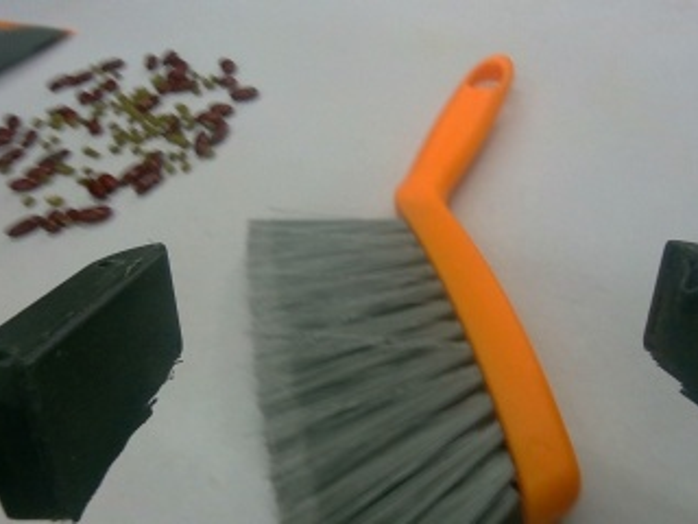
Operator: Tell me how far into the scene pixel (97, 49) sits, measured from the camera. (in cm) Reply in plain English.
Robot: From the lens, pixel (97, 49) is about 36 cm away.
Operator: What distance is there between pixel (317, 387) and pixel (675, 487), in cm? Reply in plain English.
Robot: A string stretched from pixel (317, 387) to pixel (675, 487) would measure 10 cm.
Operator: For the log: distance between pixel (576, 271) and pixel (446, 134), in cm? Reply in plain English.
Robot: The straight-line distance between pixel (576, 271) and pixel (446, 134) is 8 cm.
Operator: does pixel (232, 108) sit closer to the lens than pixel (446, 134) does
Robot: nope
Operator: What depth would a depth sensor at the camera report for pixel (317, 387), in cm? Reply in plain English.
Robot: The camera is separated from pixel (317, 387) by 14 cm.
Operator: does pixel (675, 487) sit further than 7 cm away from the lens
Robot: yep
